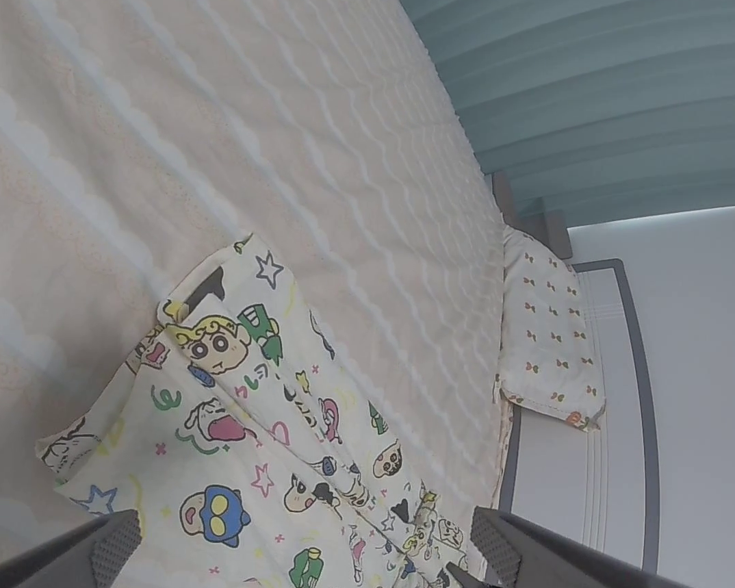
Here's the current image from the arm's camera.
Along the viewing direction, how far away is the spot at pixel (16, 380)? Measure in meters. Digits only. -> 0.113
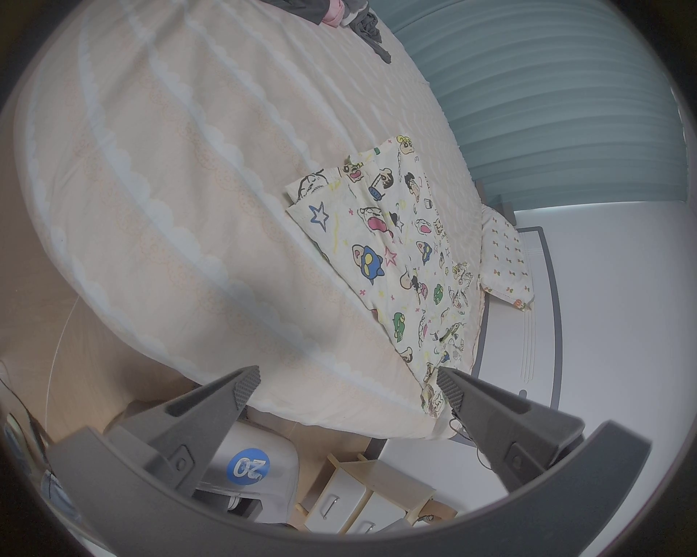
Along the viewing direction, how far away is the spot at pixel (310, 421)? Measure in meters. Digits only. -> 0.189
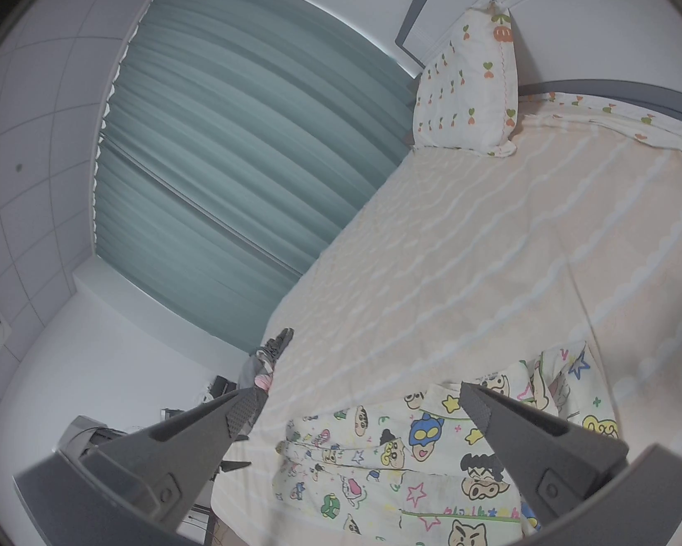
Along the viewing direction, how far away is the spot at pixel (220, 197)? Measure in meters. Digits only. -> 1.519
